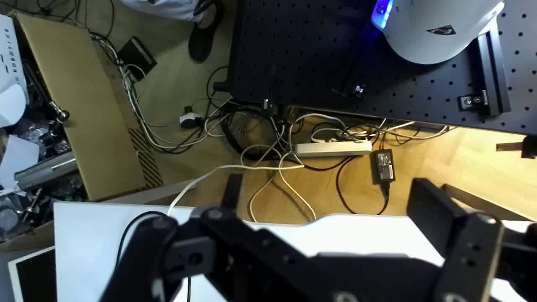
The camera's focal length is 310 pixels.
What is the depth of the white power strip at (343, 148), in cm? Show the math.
Real size ≈ 30.8 cm
Edges: (295, 150), (371, 147)
Size in pixels = sqrt((371 - 295)^2 + (150 - 147)^2) = 76 px
Depth = focal length * real size / size in pixels = 310 * 30.8 / 76 = 125.6 cm
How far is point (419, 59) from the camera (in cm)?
55.3
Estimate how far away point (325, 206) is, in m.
1.359
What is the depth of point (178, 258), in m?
0.109
